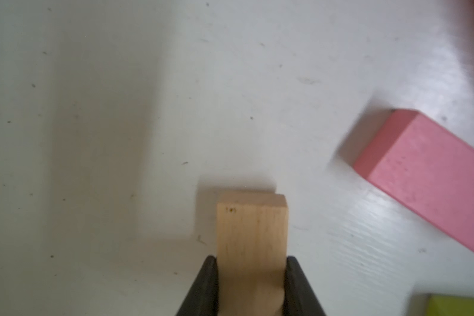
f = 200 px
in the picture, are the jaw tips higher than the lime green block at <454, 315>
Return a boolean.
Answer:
true
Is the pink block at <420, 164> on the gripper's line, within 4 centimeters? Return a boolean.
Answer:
false
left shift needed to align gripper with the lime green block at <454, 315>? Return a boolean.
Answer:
false
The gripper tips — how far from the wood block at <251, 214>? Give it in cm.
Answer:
3.4 centimeters
